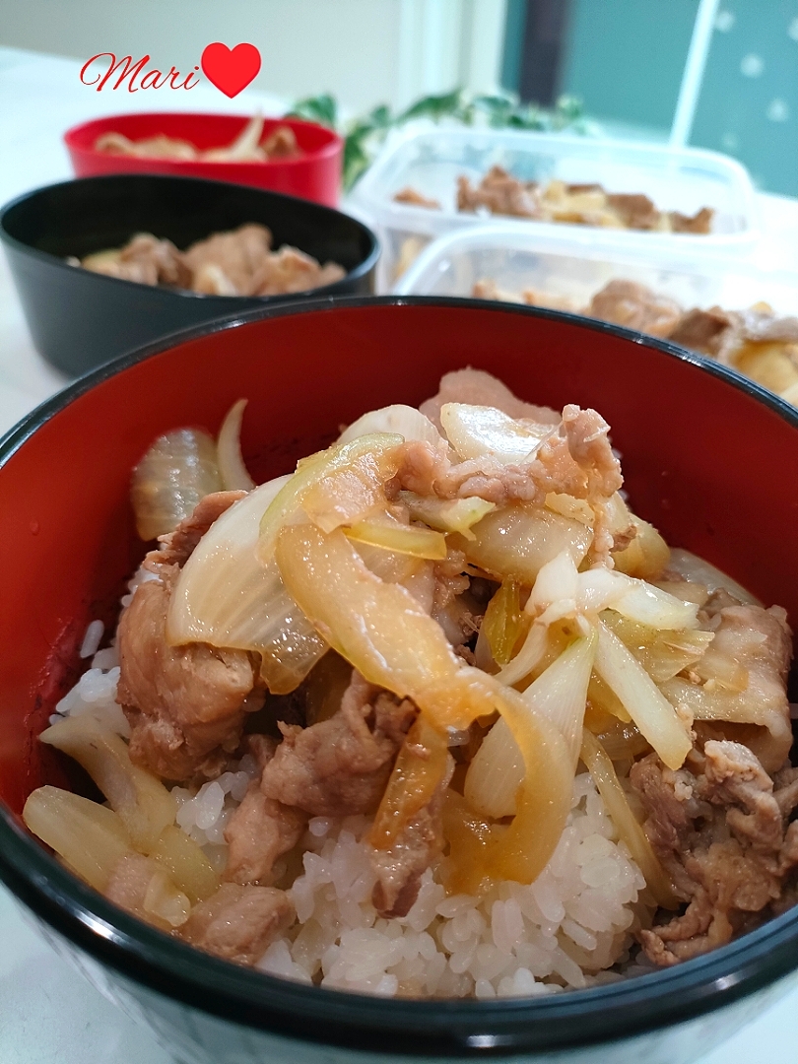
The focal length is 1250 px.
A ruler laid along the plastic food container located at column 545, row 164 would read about 17 cm.
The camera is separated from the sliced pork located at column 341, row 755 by 19 cm.
